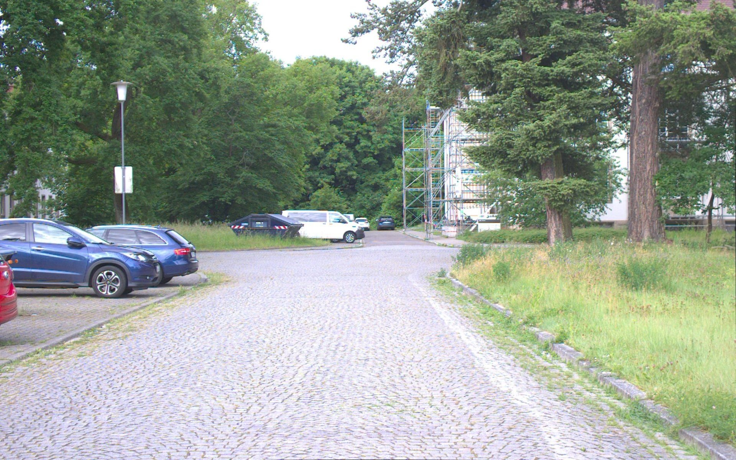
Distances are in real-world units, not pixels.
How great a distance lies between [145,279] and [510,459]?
18617 millimetres

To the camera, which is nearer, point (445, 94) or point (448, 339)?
point (448, 339)

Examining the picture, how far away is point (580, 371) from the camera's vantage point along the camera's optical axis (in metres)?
13.5

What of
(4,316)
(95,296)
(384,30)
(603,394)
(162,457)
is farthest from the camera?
(384,30)

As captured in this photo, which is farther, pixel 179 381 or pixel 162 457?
pixel 179 381

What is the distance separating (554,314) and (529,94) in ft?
65.1

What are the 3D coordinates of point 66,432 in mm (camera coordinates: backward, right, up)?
(-9597, -2183, -1501)

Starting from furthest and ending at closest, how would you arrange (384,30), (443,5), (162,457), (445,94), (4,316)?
(443,5) > (384,30) > (445,94) > (4,316) > (162,457)

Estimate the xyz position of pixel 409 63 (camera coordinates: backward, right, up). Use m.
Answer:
(-44.13, 1.49, 5.42)

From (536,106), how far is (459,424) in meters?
28.2

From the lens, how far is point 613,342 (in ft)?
46.6

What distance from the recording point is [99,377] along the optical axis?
13145 mm

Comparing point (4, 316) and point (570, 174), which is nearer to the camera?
point (4, 316)

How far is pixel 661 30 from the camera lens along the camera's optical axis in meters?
31.8

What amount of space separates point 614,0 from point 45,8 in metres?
18.9

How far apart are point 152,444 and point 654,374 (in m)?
4.89

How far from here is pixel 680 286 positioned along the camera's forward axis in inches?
846

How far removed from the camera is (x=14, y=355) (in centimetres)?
1588

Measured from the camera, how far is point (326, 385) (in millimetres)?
12026

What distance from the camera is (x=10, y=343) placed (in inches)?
687

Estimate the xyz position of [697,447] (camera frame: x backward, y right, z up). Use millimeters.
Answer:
(-8691, 2198, -1464)

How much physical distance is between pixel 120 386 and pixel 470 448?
4693mm

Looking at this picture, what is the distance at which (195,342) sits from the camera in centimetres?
1653
